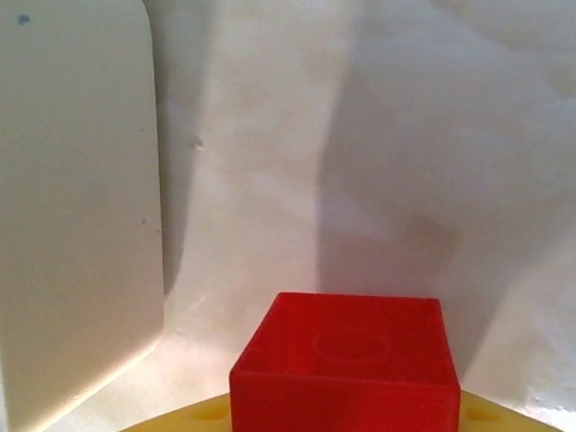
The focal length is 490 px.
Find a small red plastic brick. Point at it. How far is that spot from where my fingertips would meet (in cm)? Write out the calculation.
Where the fingertips would meet: at (344, 418), depth ≈ 9.4 cm
Small red plastic brick: at (344, 383), depth ≈ 6.7 cm
Forward = object depth - fingertip depth = 6.7 - 9.4 = -2.7 cm
Right of the fingertips ≈ 0.0 cm
Down from the fingertips ≈ -1.4 cm
Distance = √(forward² + right² + down²) = √((-2.7)² + 0.0² + (-1.4)²) = 3.0 cm
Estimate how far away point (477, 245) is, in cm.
9.5
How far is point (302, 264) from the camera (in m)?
0.103
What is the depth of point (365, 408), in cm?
6.8
